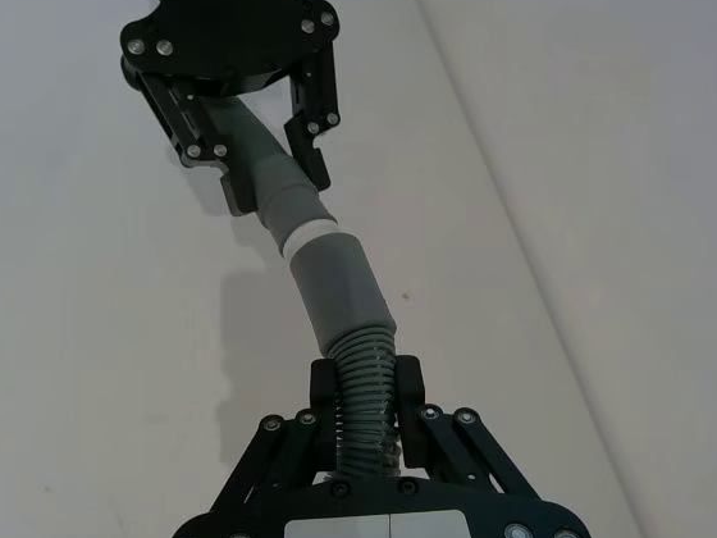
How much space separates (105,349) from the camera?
0.247 metres

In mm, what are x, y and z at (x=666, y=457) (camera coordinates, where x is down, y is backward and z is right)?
(151, -405, 246)

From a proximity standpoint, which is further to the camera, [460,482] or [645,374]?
[645,374]

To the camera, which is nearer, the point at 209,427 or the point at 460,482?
the point at 460,482

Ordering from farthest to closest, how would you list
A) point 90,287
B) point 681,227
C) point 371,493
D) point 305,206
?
point 681,227 > point 90,287 > point 305,206 > point 371,493

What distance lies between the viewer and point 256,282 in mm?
311

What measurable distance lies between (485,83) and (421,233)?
188 mm

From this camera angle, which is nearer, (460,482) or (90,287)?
(460,482)

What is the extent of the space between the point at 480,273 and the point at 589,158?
131 millimetres

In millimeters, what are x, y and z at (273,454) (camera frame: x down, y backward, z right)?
(51, -139, -24)

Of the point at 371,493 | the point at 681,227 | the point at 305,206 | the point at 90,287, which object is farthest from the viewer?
the point at 681,227

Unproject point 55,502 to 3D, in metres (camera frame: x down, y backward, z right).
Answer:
(0.098, -0.205, -0.127)

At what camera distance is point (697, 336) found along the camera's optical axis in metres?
0.373

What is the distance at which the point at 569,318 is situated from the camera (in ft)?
1.500

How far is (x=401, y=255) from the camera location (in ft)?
1.276

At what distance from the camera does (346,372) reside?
0.161m

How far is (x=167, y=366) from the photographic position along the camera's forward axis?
26.0cm

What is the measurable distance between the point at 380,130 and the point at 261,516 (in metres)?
0.374

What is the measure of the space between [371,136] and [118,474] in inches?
12.36

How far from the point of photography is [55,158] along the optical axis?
0.270 m

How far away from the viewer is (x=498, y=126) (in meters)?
0.489

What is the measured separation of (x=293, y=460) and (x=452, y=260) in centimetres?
30.3

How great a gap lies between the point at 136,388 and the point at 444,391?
0.662 feet
